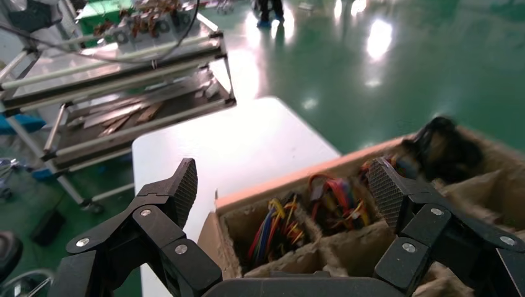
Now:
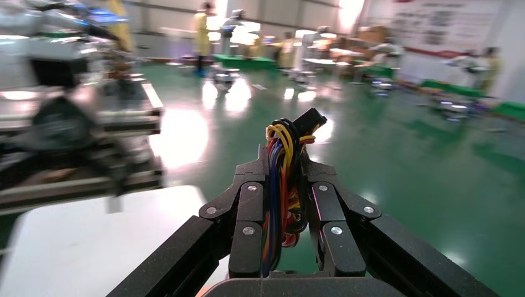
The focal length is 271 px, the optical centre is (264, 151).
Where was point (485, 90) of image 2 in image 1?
out of view
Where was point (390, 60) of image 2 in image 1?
out of view
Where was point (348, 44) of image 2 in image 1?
out of view
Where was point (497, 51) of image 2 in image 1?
out of view
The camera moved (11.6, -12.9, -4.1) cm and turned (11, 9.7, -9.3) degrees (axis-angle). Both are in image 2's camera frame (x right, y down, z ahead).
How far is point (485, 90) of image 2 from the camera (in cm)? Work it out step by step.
Same point in image 1: out of view, so can't triangulate
Estimated depth ≈ 502.8 cm
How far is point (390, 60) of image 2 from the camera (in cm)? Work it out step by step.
Same point in image 1: out of view, so can't triangulate
Estimated depth ≈ 603.2 cm
